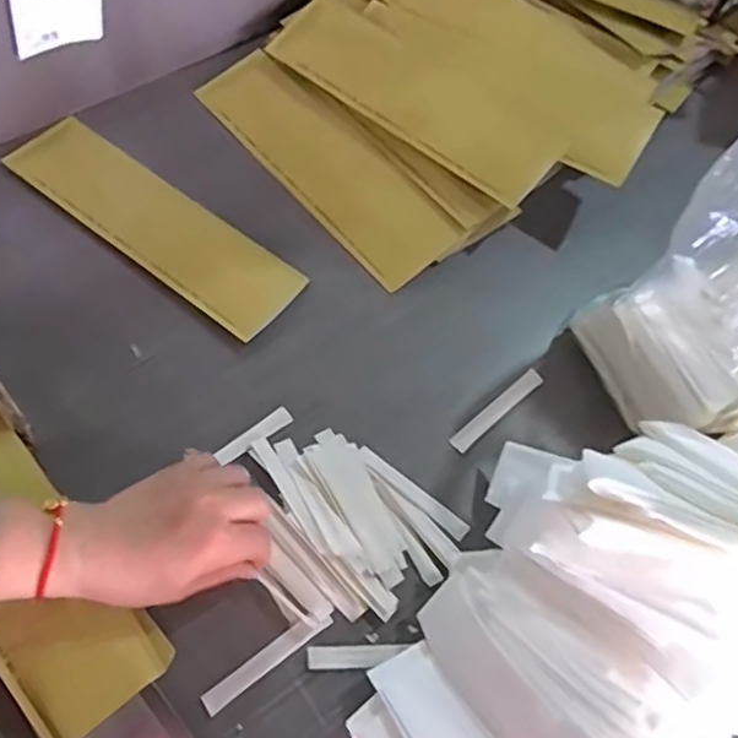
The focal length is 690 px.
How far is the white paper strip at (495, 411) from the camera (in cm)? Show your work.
Endpoints: (453, 449), (538, 373)
Physical span ~ 8.5 cm
Span in pixels = sqrt((538 - 453)**2 + (449 - 373)**2) = 114 px
Depth = focal length * physical span / span in pixels = 690 * 8.5 / 114 = 51.4 cm
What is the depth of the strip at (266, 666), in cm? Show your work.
Endpoints: (207, 712), (329, 618)
Physical span ~ 9.7 cm
Span in pixels = sqrt((329 - 207)**2 + (712 - 618)**2) = 154 px
Depth = focal length * physical span / span in pixels = 690 * 9.7 / 154 = 43.5 cm
